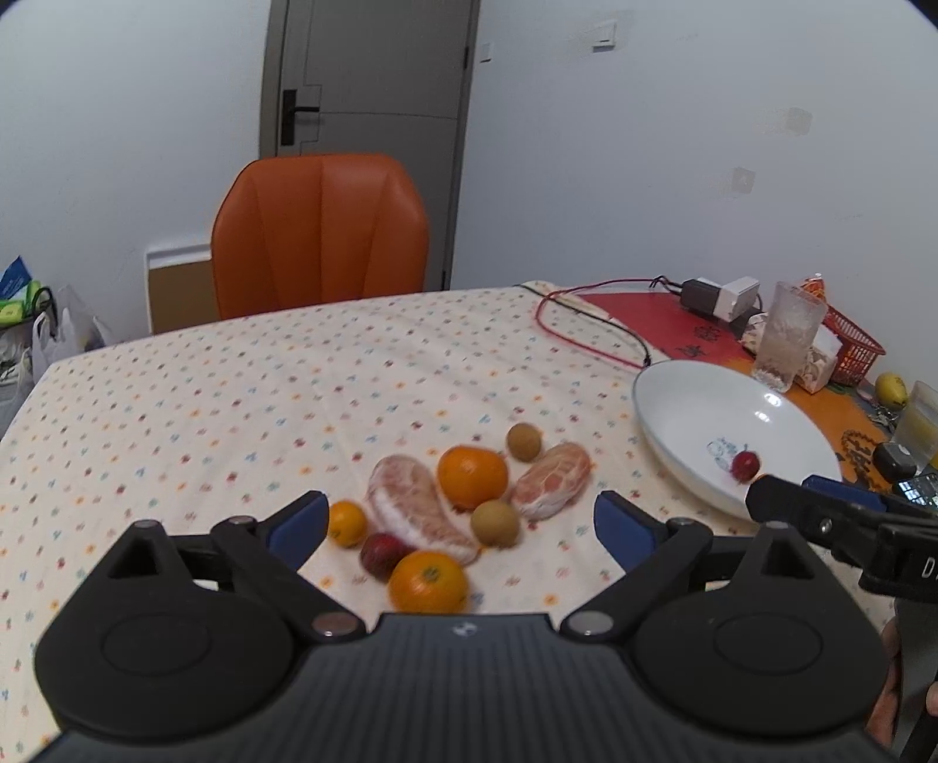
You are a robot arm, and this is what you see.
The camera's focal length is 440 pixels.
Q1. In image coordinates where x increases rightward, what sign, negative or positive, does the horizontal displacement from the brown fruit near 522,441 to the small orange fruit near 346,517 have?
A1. negative

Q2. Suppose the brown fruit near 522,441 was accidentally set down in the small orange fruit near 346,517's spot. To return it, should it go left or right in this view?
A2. right

